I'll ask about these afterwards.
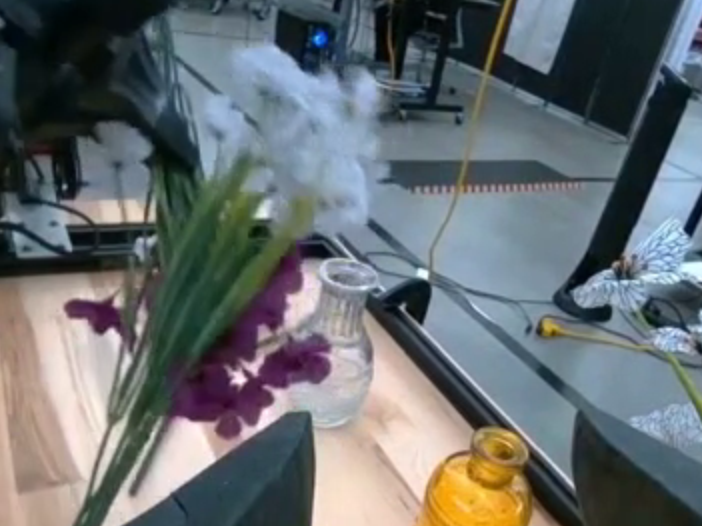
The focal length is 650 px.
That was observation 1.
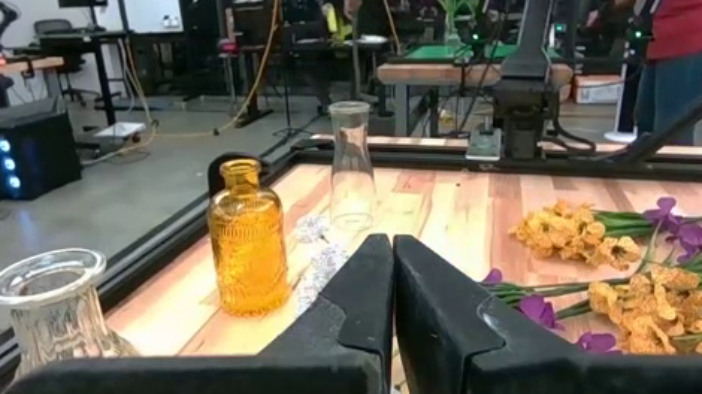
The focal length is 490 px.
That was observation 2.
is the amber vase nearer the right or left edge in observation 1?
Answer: Right.
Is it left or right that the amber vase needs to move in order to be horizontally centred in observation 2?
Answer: Right.
